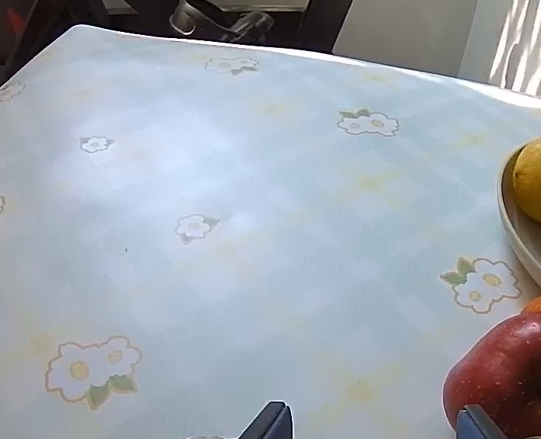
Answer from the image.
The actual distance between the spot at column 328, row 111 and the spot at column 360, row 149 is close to 2.1 inches.
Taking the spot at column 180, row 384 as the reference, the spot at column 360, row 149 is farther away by 5.6 inches.
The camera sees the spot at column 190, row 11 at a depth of 25.2 inches.
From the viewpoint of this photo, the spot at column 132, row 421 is 9.0 inches away.
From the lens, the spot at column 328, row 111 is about 16.7 inches away.
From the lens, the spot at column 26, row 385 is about 9.4 inches away.
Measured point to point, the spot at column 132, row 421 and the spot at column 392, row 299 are 5.6 inches apart.
